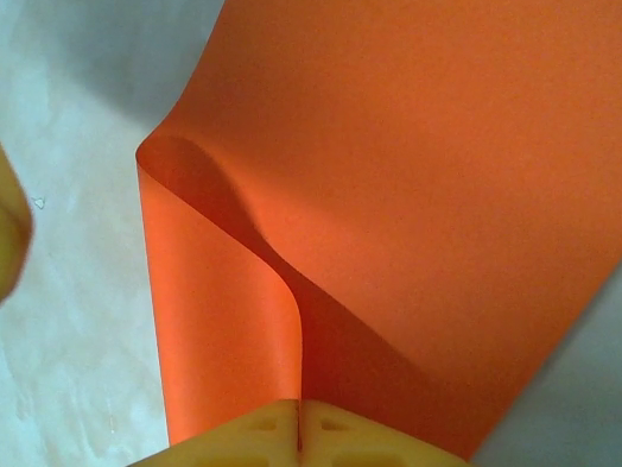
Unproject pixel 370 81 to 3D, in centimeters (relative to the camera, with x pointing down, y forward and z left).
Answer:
(-3.0, 9.3, -1.2)

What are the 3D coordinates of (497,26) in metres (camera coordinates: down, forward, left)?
(-0.036, 0.083, -0.032)

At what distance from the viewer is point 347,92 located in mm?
95

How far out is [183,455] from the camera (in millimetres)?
68

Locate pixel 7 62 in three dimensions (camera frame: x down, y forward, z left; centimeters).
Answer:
(-6.0, 16.0, 10.6)

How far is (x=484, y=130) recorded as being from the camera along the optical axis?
82mm

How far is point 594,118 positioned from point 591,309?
3.0 cm

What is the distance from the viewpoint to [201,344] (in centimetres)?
10.6

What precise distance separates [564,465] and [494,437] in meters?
0.01

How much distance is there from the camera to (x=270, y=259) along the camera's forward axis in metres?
0.10

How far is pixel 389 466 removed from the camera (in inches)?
2.75

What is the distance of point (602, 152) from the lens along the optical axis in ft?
0.24

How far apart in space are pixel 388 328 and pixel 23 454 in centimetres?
12.8

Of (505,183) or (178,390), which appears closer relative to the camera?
(505,183)

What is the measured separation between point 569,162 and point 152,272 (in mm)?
93

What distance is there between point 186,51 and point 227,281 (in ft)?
0.20

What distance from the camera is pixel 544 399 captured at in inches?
2.95

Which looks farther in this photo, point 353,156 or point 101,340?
point 101,340

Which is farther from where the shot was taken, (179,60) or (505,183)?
(179,60)

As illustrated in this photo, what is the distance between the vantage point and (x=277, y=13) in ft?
0.35

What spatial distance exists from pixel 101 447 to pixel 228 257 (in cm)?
6.8
